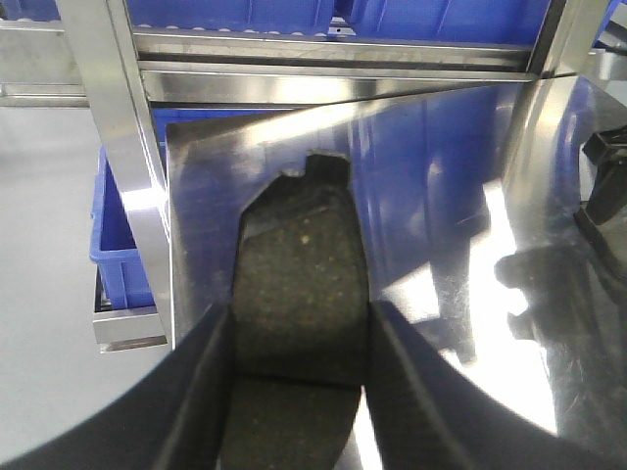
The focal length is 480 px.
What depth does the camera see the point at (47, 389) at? 113.8cm
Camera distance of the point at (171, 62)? 60.9cm
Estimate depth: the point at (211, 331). 9.9cm
